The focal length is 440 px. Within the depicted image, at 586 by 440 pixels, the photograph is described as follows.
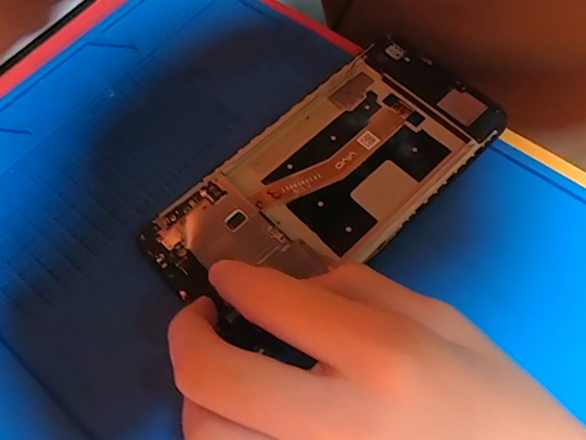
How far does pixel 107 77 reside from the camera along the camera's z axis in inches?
8.34

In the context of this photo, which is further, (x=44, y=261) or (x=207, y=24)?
(x=207, y=24)

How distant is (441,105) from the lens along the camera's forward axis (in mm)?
189

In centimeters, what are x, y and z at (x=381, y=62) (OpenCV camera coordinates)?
(4.0, -7.1, 19.9)

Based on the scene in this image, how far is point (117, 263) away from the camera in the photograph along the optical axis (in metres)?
0.17

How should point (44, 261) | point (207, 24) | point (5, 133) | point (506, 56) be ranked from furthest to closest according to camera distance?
point (506, 56)
point (207, 24)
point (5, 133)
point (44, 261)

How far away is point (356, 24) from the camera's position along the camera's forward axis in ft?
1.03

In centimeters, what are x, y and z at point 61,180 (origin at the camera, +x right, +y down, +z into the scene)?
(-9.9, -1.7, 18.8)

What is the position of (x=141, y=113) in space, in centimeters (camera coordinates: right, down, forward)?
(-7.0, -4.9, 20.3)

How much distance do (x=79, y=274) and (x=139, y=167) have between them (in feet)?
0.17

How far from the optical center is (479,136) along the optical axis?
0.600 ft

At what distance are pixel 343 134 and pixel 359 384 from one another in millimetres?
117

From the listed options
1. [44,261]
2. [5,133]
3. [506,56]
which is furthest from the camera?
[506,56]

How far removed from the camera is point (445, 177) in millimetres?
176

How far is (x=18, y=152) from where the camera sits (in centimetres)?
19.4

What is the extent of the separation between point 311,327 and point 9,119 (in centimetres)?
17.9

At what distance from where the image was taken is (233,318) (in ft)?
0.51

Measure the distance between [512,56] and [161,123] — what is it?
0.663 feet

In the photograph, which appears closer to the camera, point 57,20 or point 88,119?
point 88,119

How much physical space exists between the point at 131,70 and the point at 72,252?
94mm

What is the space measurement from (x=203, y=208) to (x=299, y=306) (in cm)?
7.4

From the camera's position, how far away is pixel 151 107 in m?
0.20
